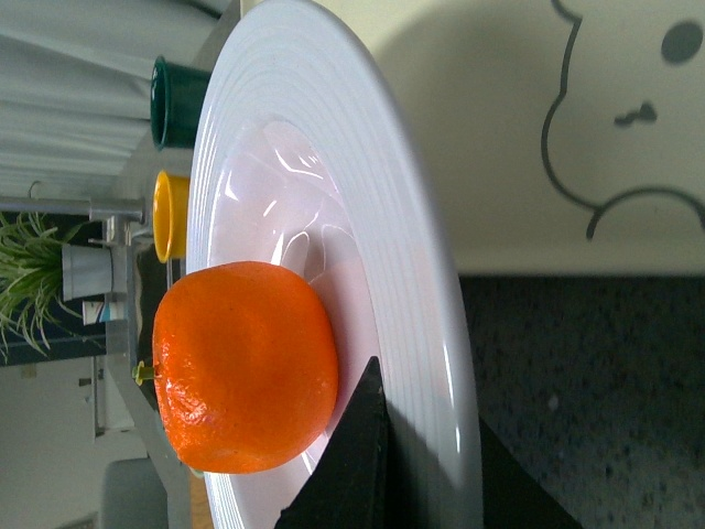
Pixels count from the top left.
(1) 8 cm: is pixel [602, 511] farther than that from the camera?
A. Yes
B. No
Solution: A
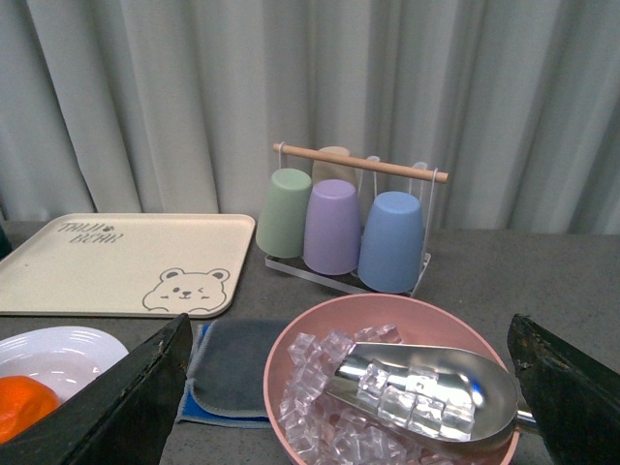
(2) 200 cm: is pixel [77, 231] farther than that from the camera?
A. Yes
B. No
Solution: B
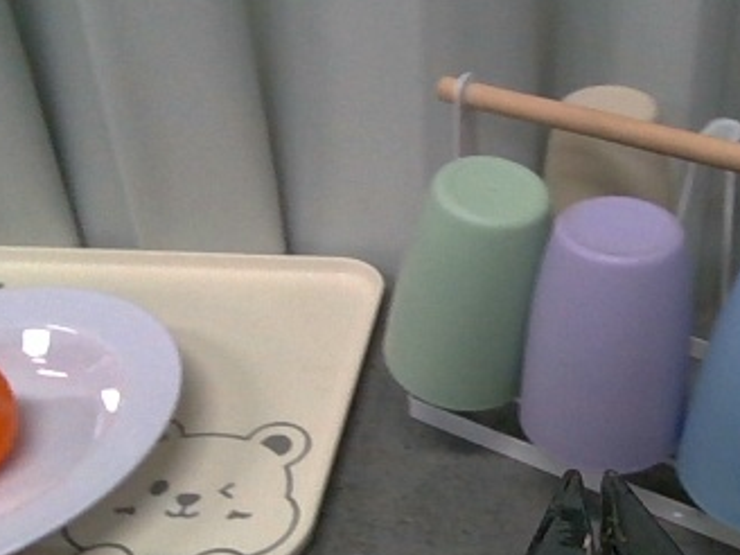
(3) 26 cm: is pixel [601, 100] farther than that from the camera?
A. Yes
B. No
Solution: A
